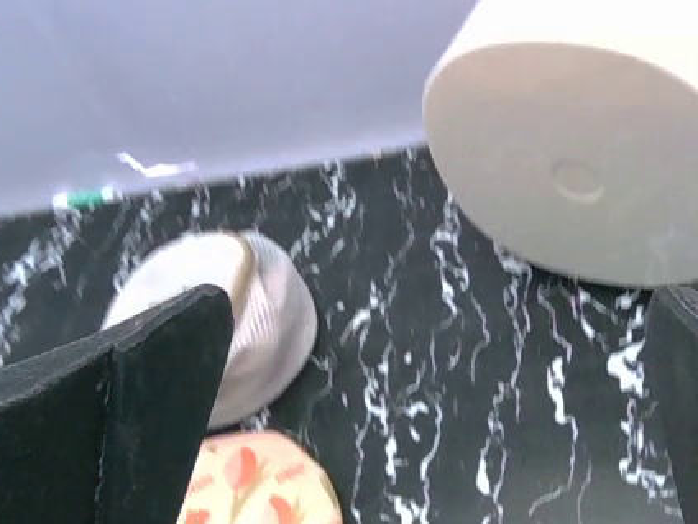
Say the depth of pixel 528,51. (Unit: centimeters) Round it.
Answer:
~39 centimeters
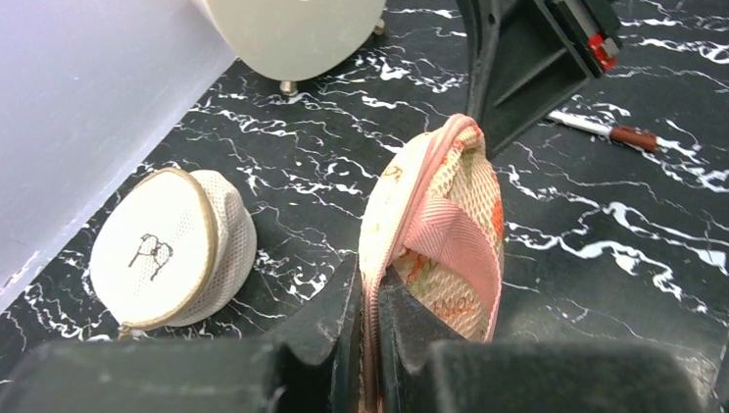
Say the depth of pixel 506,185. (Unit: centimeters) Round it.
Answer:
~42 centimeters
